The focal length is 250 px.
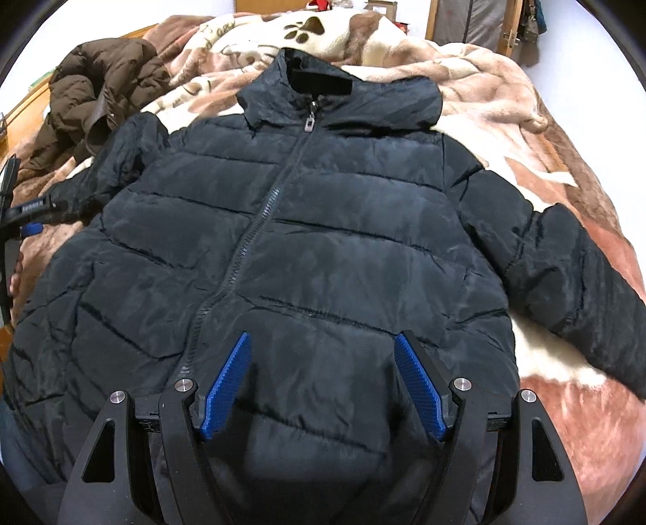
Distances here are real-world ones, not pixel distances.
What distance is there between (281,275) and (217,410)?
0.12 meters

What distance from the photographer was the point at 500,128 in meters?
0.36

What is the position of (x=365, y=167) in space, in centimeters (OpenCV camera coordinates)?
(4.8, -10.9, 24.3)

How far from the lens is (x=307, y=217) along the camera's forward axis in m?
0.21

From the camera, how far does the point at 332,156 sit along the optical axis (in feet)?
0.84

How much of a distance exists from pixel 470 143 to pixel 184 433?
0.48m

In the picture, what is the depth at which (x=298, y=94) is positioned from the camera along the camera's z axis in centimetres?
27.2

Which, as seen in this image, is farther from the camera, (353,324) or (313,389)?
(353,324)

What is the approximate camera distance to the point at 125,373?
5.08 inches

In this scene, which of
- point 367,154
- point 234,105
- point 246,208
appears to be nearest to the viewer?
point 246,208

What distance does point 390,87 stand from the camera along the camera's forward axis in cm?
26.1

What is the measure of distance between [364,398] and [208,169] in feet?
0.90

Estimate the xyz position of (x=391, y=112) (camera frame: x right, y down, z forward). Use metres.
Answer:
(0.086, -0.194, 0.250)

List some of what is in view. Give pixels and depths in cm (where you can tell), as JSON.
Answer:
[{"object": "brown puffer coat", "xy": [101, 93]}, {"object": "black quilted puffer jacket", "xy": [306, 250], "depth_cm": 19.1}, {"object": "zipper", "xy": [258, 225], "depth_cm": 21.2}]

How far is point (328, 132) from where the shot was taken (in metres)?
0.28

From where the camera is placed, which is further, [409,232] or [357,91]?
[357,91]

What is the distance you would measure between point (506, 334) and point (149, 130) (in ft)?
1.56

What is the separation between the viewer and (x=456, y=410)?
6.3cm
